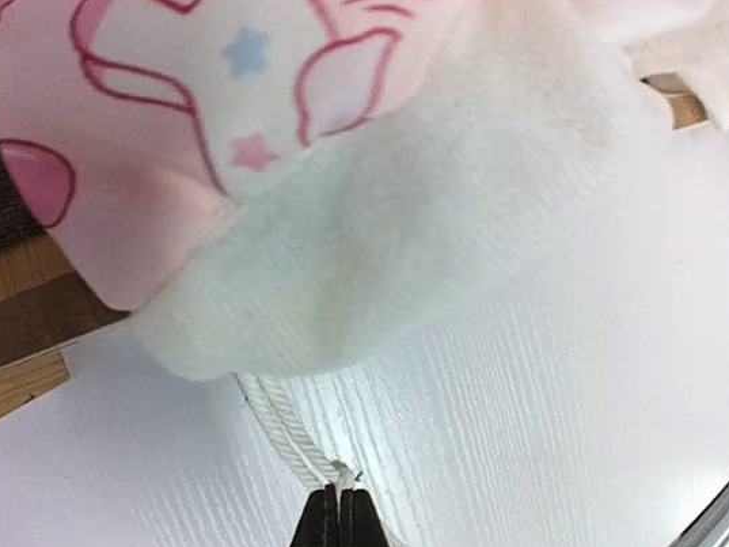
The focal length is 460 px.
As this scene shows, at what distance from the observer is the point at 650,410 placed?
230 mm

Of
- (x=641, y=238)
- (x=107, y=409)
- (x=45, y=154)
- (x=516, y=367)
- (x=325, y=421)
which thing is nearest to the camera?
(x=45, y=154)

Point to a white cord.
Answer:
[287,424]

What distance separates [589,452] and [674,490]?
0.106m

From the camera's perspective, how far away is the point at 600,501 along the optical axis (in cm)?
21.4

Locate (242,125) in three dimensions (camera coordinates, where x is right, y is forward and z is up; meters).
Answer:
(-0.012, 0.043, 0.015)

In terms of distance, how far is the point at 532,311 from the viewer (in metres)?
0.203

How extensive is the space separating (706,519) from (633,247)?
9.25 inches

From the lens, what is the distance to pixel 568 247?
21.2 cm

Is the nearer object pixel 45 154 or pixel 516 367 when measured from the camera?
pixel 45 154

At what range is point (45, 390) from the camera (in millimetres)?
122

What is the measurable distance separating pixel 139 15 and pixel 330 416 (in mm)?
155

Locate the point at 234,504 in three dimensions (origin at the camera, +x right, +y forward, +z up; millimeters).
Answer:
(-48, 155, -87)

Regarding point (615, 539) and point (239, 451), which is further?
point (615, 539)

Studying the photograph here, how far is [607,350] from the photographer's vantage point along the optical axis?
21.8cm

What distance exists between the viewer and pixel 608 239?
0.223 metres

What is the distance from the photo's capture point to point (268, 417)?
16.1cm

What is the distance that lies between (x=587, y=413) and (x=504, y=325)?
7.3 cm
